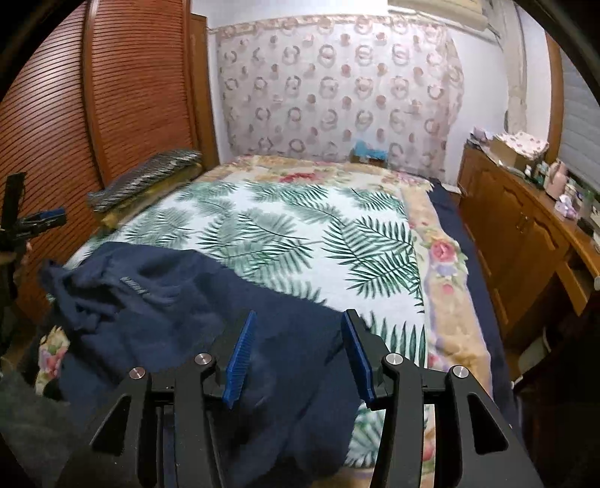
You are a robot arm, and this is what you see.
Does the surface at x=475, y=108 appear closer to the camera than the bed seen at x=285, y=225 in this picture? (Y/N)
N
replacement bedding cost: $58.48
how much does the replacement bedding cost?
$58.48
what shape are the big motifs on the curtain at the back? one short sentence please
they're shaped like rings.
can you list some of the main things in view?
bed, clothing, curtain, wooden cabinets, gripper jaws
If you stretched a string from the bed seen at x=285, y=225 straight to the surface at x=343, y=378, how long would it be?
About 10.1 inches, straight-line.
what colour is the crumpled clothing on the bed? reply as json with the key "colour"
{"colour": "navy blue"}
